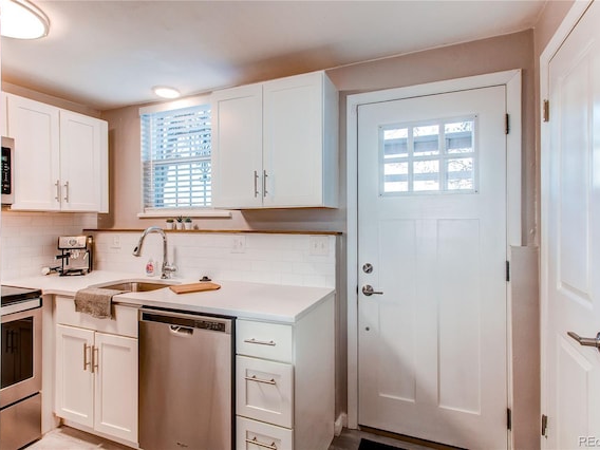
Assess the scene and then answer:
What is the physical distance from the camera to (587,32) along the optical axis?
1.11m

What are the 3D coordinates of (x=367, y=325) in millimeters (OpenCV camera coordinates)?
(438, 655, 2079)

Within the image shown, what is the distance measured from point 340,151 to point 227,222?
1042 millimetres

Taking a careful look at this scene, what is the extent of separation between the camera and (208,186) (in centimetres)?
267

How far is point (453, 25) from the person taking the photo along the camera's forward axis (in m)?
1.71

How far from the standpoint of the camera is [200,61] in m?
2.13

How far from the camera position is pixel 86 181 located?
8.94 feet

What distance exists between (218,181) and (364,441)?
1911 millimetres

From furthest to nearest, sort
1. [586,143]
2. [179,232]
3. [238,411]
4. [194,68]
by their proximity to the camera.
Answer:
1. [179,232]
2. [194,68]
3. [238,411]
4. [586,143]

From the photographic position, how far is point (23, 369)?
2.04 metres

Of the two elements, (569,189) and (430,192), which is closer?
(569,189)

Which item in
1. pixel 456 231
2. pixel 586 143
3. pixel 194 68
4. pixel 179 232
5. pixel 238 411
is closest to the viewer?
pixel 586 143

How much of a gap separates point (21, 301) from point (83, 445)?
3.19 feet

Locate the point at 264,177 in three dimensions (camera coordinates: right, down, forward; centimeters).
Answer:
(-22, -30, 204)

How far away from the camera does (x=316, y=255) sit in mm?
2131

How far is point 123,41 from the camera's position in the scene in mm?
1908

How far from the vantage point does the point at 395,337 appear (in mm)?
2010

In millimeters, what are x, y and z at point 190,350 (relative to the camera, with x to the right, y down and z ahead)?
(-560, 643, 1669)

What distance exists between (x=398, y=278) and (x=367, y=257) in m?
0.24

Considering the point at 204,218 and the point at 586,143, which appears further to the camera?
the point at 204,218

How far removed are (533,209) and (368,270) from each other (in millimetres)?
982

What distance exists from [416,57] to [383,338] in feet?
5.81

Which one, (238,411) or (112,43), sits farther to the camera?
(112,43)
